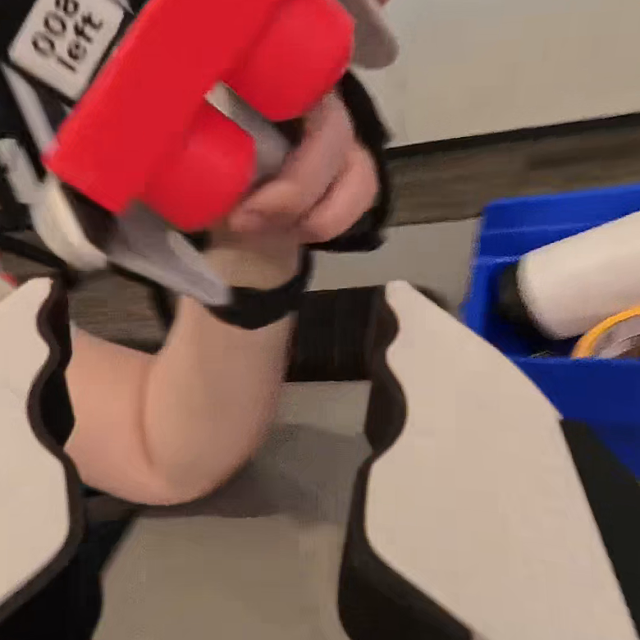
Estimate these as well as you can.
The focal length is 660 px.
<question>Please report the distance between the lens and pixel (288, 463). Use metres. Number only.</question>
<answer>0.499</answer>
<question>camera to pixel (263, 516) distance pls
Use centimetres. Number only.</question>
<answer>45.9</answer>
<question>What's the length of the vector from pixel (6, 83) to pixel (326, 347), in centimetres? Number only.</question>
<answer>62.7</answer>
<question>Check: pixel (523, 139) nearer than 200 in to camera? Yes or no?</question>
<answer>Yes</answer>
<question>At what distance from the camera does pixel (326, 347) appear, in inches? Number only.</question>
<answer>23.1</answer>
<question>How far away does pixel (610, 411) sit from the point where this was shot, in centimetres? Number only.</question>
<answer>39.7</answer>
